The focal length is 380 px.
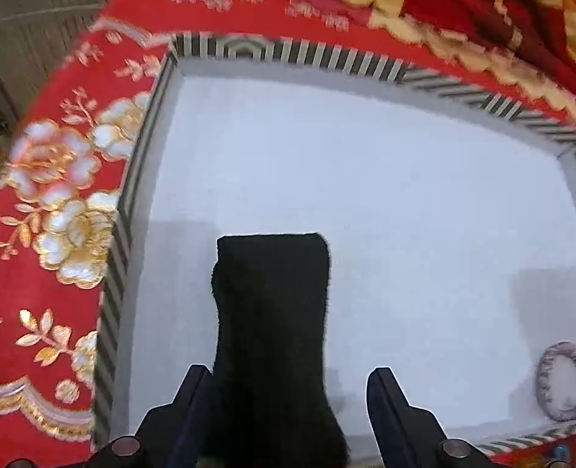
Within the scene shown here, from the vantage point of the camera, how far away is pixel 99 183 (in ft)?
0.628

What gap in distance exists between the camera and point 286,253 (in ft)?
0.522

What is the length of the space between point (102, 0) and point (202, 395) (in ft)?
2.650

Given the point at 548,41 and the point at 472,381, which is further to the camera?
the point at 548,41

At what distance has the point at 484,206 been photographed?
227 millimetres

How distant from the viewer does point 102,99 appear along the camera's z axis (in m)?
0.214

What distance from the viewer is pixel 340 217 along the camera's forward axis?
0.203m

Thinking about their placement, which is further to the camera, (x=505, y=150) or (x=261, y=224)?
(x=505, y=150)

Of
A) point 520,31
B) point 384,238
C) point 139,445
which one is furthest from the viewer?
point 520,31

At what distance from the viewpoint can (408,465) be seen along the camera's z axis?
6.9 centimetres

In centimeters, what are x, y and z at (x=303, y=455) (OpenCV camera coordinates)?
(0.6, 7.8, 11.6)

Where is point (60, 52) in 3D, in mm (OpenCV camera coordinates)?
(-535, -458, 707)

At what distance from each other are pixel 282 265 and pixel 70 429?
0.416ft

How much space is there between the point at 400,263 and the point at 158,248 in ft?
0.415

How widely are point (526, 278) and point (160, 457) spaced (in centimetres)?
23.4

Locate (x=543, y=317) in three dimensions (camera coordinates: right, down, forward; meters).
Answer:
(0.168, 0.049, 0.200)

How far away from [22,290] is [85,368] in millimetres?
54

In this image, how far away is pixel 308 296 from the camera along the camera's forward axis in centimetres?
15.2

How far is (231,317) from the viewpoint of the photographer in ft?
0.472

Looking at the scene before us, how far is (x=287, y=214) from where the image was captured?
199 millimetres

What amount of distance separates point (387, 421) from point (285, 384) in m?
0.050

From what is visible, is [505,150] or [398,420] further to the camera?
[505,150]

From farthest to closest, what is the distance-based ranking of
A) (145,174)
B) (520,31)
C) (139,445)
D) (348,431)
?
(520,31) > (145,174) > (348,431) > (139,445)
